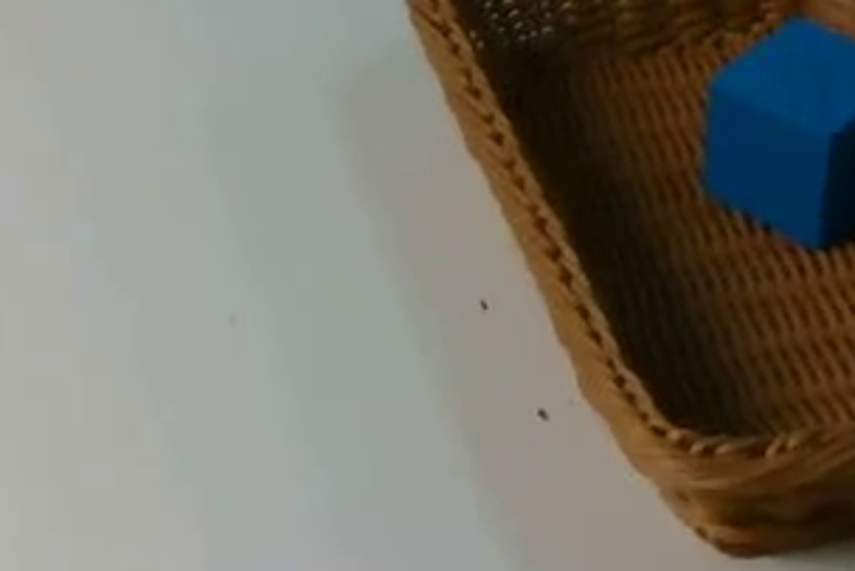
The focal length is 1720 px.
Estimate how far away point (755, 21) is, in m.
0.677
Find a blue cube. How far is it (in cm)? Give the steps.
Location: (808, 113)
Endpoints: (765, 223), (848, 41)
Size in pixels = sqrt((848 - 765)^2 + (223 - 41)^2) = 200 px
Actual size ≈ 6.5 cm
Depth = focal length * actual size / size in pixels = 1720 * 6.5 / 200 = 55.9 cm
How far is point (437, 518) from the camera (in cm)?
52.2
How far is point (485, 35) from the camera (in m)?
0.652
